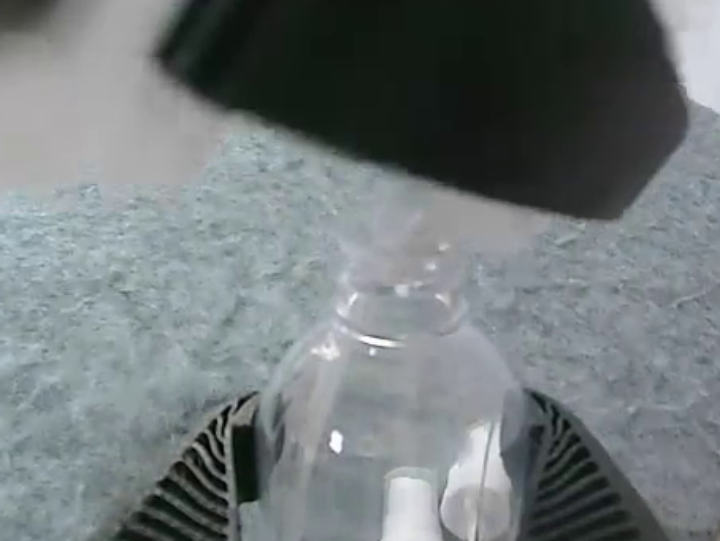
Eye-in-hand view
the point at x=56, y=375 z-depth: 268mm.
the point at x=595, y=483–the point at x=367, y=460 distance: 46mm.
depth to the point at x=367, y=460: 129mm.
